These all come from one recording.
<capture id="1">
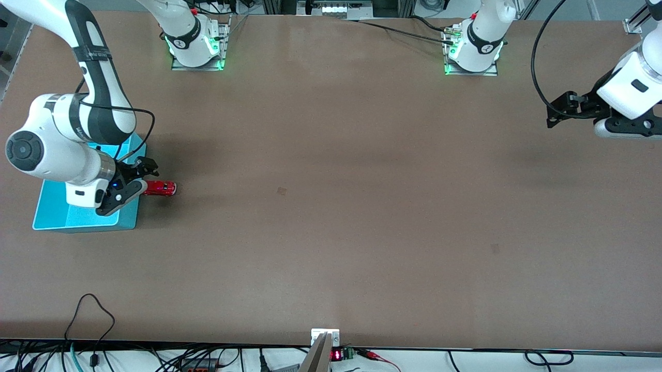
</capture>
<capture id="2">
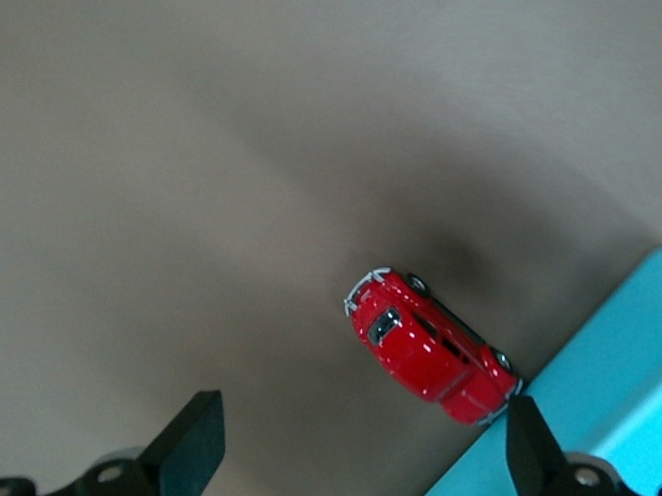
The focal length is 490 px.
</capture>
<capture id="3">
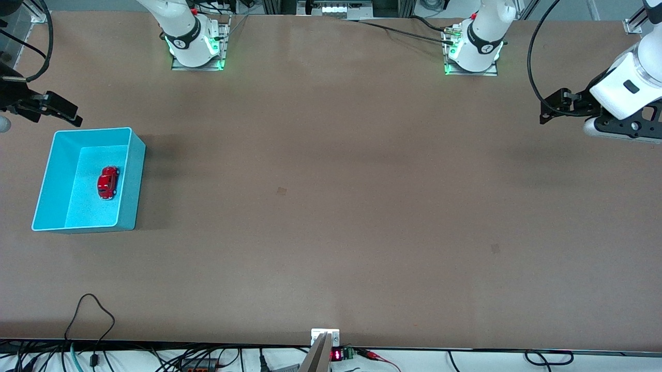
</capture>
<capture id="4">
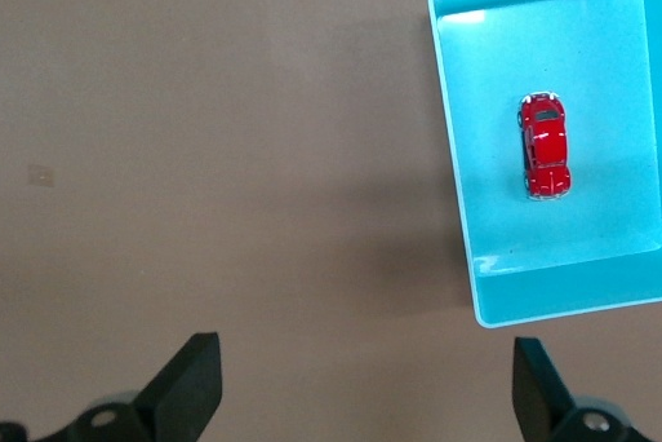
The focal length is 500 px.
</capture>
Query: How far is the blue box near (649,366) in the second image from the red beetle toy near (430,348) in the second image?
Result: The distance is about 0.106 meters.
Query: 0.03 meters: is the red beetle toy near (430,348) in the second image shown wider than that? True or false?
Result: true
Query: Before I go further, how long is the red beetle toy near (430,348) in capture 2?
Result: Probably 0.110 meters.
